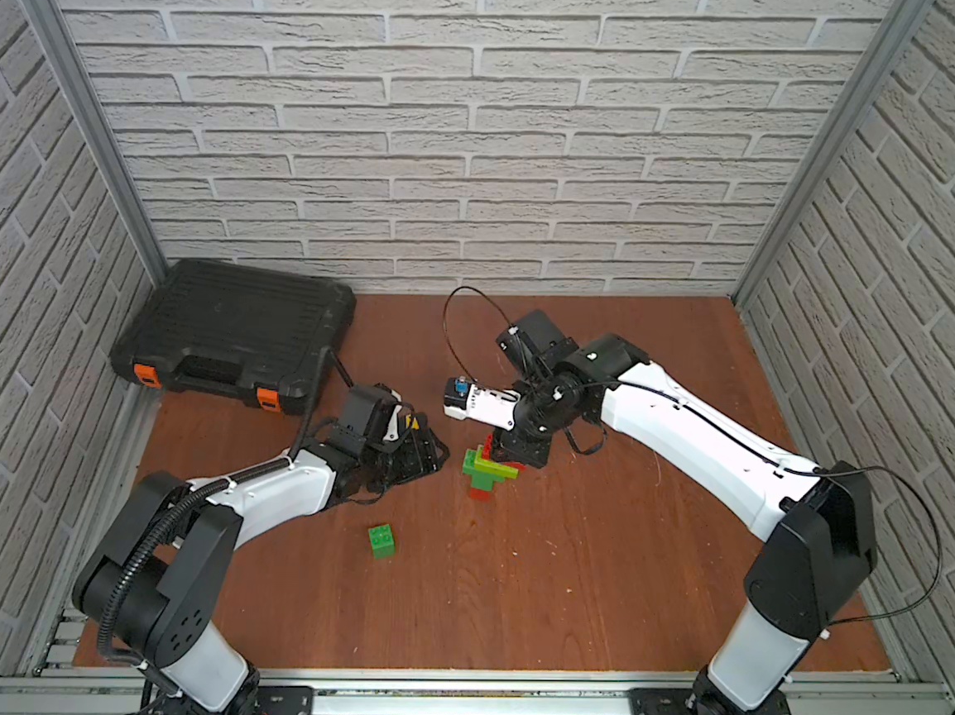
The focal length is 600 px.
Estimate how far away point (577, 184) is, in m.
1.079
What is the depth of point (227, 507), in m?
0.498
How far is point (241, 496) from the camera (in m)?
0.526
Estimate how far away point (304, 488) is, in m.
0.614
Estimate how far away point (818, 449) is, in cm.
103.8
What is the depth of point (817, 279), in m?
1.041
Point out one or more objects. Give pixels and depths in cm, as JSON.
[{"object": "green square lego brick", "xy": [381, 537], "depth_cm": 87.4}, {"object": "black plastic tool case", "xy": [263, 338], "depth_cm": 107.5}]
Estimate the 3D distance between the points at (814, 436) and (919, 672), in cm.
36.7
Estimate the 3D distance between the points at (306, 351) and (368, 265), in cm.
27.5
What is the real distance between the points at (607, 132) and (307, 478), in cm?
75.8
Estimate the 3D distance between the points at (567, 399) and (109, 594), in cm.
43.3
